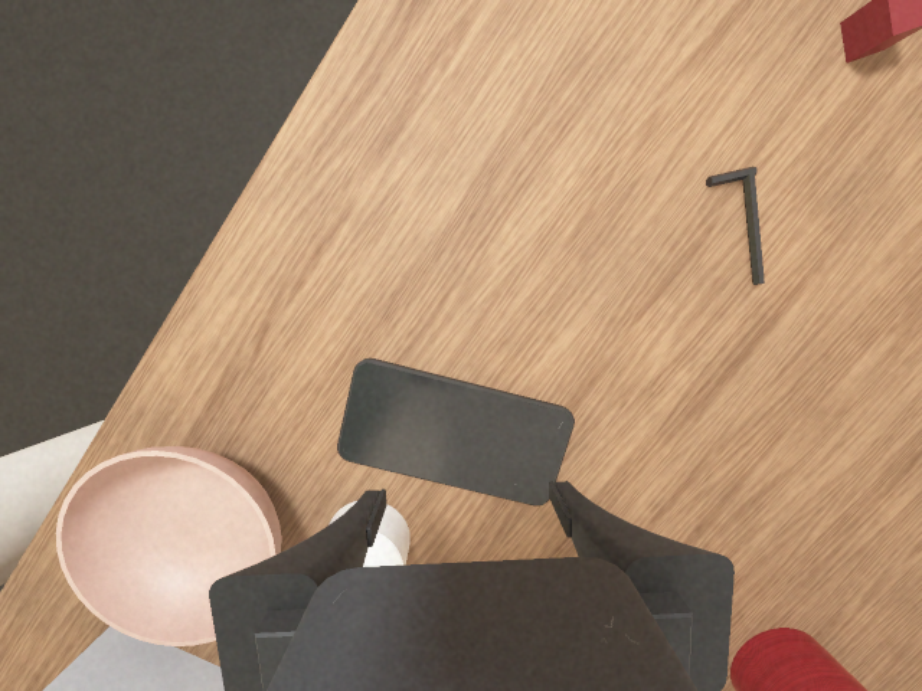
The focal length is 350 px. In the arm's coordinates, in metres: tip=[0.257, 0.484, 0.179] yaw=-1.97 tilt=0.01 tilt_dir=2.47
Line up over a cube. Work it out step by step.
Cube: at (879, 26)
Where the gripper would land: (464, 413)
Offset right in the image ≈ 0.222 m
Offset up in the image ≈ 0.199 m
Image right, in the arm's axes = (cos(yaw), sin(yaw)) = (cos(-1.97), sin(-1.97)) = (-0.389, -0.921)
Image up, in the arm's axes = (-sin(yaw), cos(yaw)) = (0.921, -0.389)
Move = offset right × image right + offset up × image up = 0.222 × (-0.389, -0.921) + 0.199 × (0.921, -0.389) = (0.097, -0.282) m
Goal = tip + move = (0.257, 0.484) + (0.097, -0.282) = (0.354, 0.202) m
Length of the move = √(0.097² + (-0.282)²) = 0.298 m
Lined up to begin with (within 0.02 m)? 0.298 ≥ 0.02, so no
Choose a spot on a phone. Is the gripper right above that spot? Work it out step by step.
Phone: at (453, 432)
Where the gripper would land: (464, 413)
Offset right in the image ≈ -0.008 m
Offset up in the image ≈ -0.012 m
Image right, in the arm's axes = (cos(yaw), sin(yaw)) = (cos(-1.97), sin(-1.97)) = (-0.389, -0.921)
Image up, in the arm's axes = (-sin(yaw), cos(yaw)) = (0.921, -0.389)
Move = offset right × image right + offset up × image up = -0.008 × (-0.389, -0.921) + (-0.012) × (0.921, -0.389) = (-0.008, 0.012) m
Goal = tip + move = (0.257, 0.484) + (-0.008, 0.012) = (0.249, 0.496) m
Length of the move = √((-0.008)² + 0.012²) = 0.014 m
Lined up (within 0.02 m)? 0.014 < 0.02, so yes
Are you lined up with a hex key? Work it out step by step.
Hex key: at (751, 215)
Where the gripper would land: (464, 413)
Offset right in the image ≈ 0.173 m
Offset up in the image ≈ 0.111 m
Image right, in the arm's axes = (cos(yaw), sin(yaw)) = (cos(-1.97), sin(-1.97)) = (-0.389, -0.921)
Image up, in the arm's axes = (-sin(yaw), cos(yaw)) = (0.921, -0.389)
Move = offset right × image right + offset up × image up = 0.173 × (-0.389, -0.921) + 0.111 × (0.921, -0.389) = (0.035, -0.203) m
Goal = tip + move = (0.257, 0.484) + (0.035, -0.203) = (0.292, 0.281) m
Length of the move = √(0.035² + (-0.203)²) = 0.206 m
Lined up (within 0.02 m)? 0.206 ≥ 0.02, so no
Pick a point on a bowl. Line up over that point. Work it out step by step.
Bowl: at (162, 539)
Where the gripper would land: (464, 413)
Offset right in the image ≈ -0.206 m
Offset up in the image ≈ -0.078 m
Image right, in the arm's axes = (cos(yaw), sin(yaw)) = (cos(-1.97), sin(-1.97)) = (-0.389, -0.921)
Image up, in the arm's axes = (-sin(yaw), cos(yaw)) = (0.921, -0.389)
Move = offset right × image right + offset up × image up = -0.206 × (-0.389, -0.921) + (-0.078) × (0.921, -0.389) = (0.008, 0.220) m
Goal = tip + move = (0.257, 0.484) + (0.008, 0.220) = (0.265, 0.704) m
Length of the move = √(0.008² + 0.220²) = 0.220 m
Lined up to begin with (within 0.02 m)? 0.220 ≥ 0.02, so no
